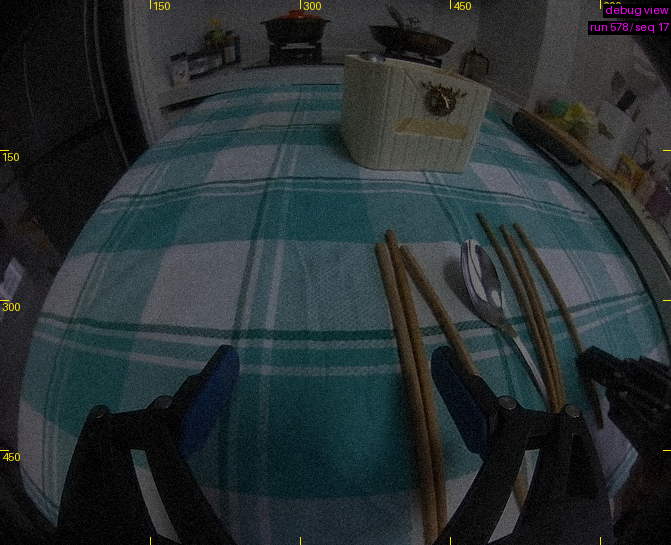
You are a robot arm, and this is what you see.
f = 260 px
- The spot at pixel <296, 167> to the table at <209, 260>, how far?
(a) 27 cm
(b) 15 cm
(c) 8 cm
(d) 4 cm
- b
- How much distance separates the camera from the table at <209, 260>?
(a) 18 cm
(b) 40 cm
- a
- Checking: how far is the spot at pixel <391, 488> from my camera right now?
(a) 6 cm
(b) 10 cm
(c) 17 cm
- b
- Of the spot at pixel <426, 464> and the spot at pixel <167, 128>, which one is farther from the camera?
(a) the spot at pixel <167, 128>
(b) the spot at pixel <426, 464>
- a
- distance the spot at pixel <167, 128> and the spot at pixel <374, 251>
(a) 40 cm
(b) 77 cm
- b
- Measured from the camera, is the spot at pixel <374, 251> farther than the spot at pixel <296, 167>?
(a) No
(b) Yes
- a
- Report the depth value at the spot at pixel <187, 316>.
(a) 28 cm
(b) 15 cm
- b
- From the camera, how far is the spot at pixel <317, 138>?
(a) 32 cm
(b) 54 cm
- a
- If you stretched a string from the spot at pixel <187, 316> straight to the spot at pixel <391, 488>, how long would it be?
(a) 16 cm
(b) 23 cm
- a
